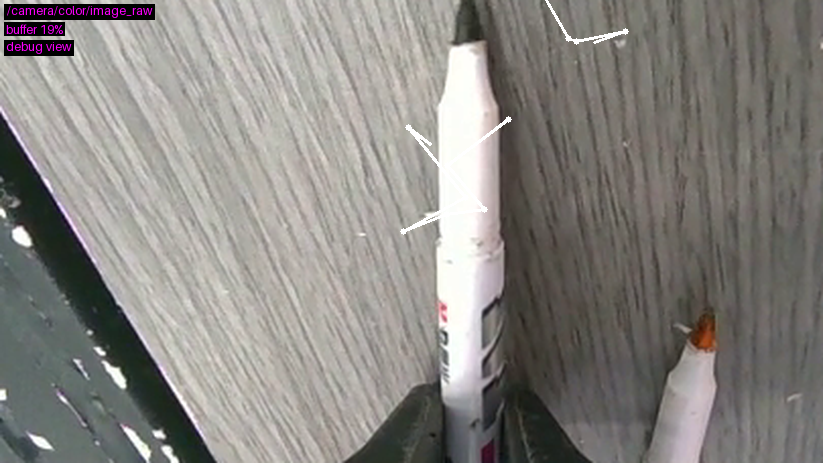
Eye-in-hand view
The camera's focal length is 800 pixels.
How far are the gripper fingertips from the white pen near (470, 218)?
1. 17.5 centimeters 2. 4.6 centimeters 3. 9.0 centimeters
2.
